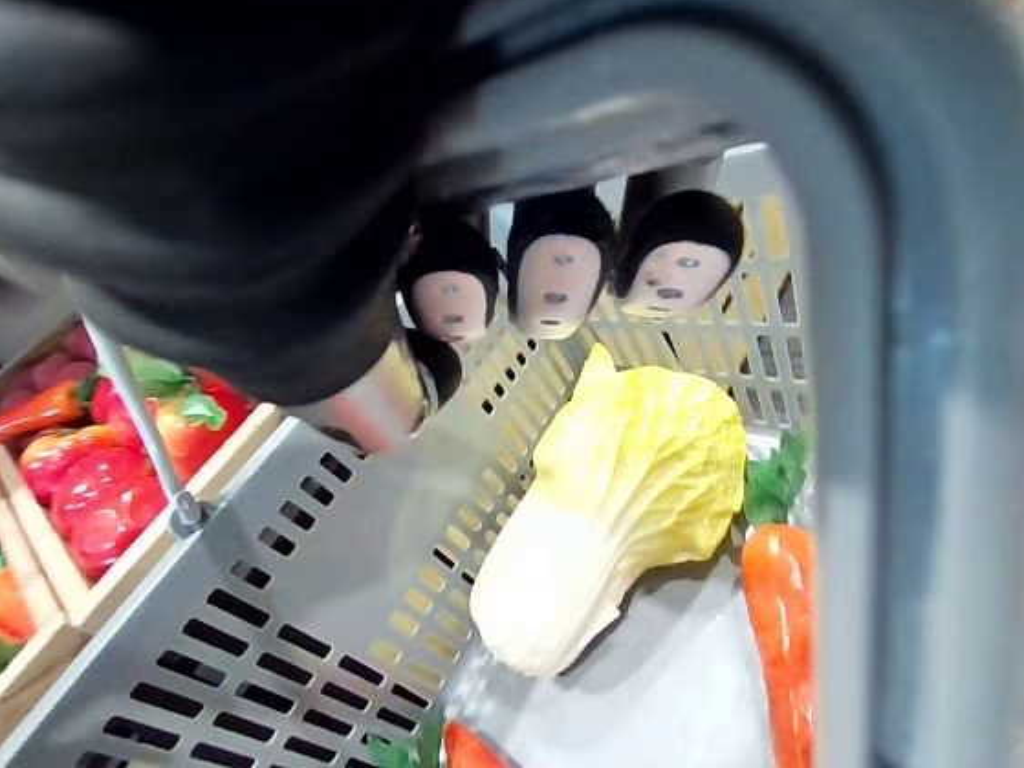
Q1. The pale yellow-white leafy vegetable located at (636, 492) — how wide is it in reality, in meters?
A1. Looks like 0.082 m.

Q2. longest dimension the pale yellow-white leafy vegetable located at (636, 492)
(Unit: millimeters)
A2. 156 mm or so.

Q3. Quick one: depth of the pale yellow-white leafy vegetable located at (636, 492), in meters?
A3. That's 0.259 m.

